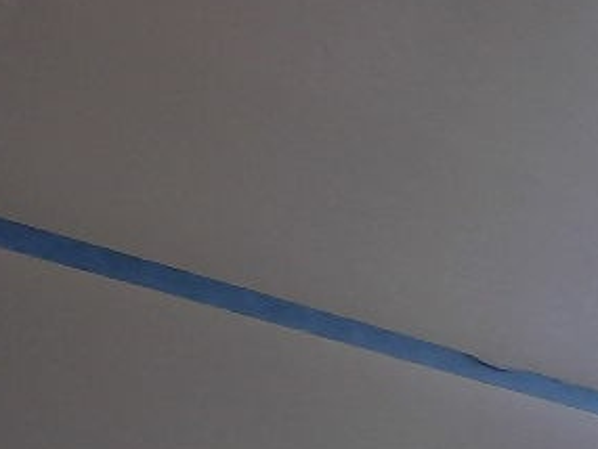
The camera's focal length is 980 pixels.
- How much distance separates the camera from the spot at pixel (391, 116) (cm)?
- Roughly 40.8 cm.
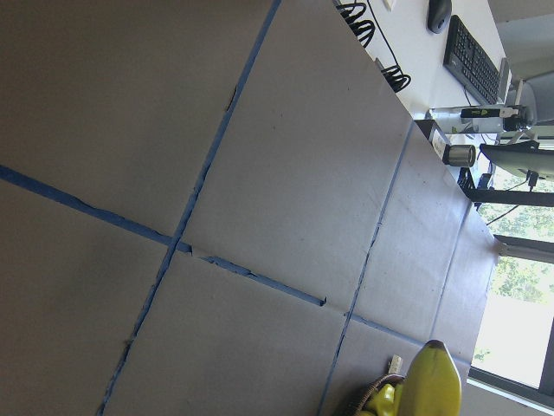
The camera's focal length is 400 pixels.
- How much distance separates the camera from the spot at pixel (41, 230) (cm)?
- Roughly 33.9 cm.
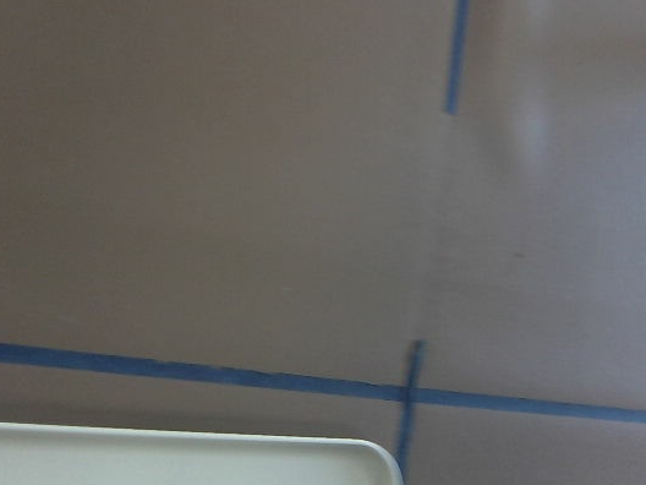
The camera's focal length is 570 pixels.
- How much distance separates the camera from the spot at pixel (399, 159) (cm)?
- Roughly 40.4 cm.
